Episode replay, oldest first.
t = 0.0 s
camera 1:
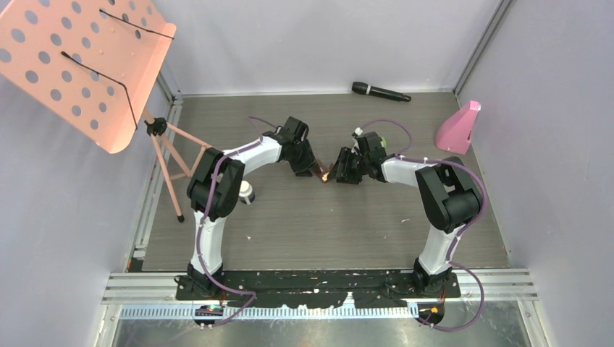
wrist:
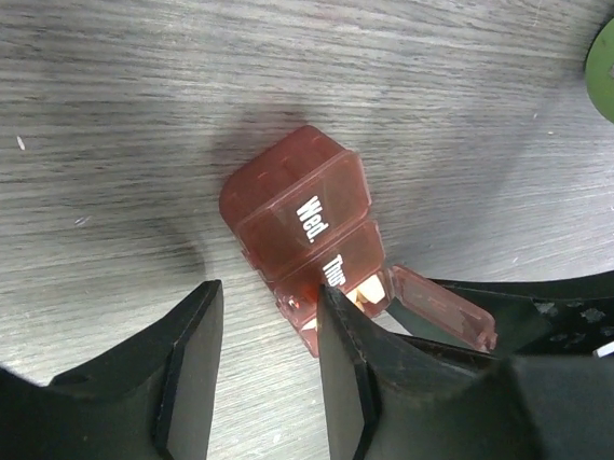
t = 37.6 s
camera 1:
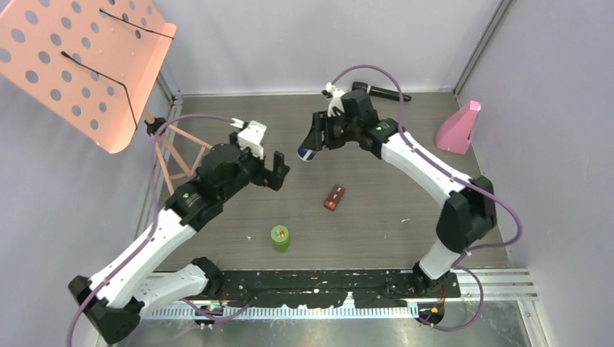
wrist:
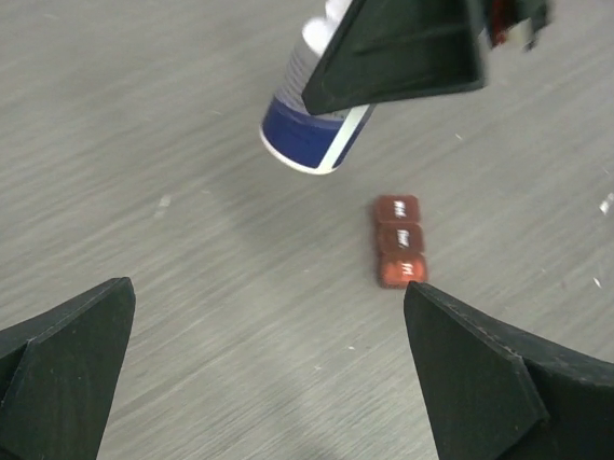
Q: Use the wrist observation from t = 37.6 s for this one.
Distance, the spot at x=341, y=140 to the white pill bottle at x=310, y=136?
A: 1.6 cm
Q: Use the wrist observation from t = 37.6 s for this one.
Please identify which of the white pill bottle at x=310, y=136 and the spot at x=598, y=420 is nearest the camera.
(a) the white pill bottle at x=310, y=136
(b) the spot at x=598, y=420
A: b
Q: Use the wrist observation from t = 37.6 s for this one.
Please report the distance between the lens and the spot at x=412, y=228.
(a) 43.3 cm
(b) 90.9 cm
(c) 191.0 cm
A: a
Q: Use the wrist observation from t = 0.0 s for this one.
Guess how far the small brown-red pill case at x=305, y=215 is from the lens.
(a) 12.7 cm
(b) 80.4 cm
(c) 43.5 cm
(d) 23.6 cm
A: a
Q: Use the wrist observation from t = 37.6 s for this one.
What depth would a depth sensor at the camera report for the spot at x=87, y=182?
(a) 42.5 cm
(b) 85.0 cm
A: a
